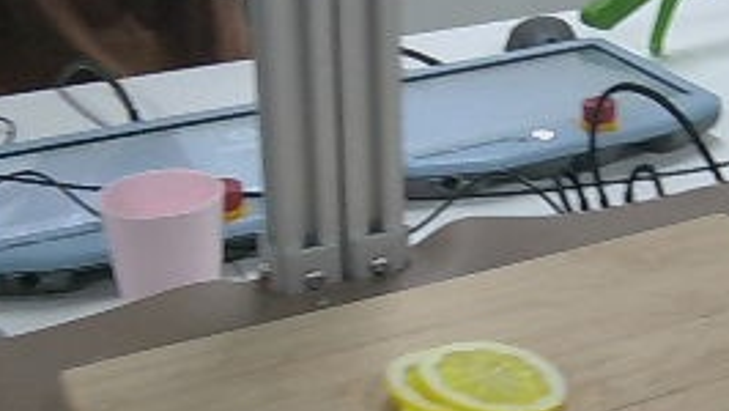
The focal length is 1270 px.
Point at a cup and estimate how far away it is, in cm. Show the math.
Position in the image: (163, 215)
Edges: (109, 240), (224, 217)
Apparent size = √((224 - 109)² + (240 - 217)²) = 117 px
Actual size ≈ 6.9 cm
Distance from the camera = focal length × actual size / apparent size = 1270 × 6.9 / 117 = 74.9 cm
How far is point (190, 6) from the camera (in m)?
1.53
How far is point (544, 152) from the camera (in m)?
0.96
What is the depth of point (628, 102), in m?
1.05
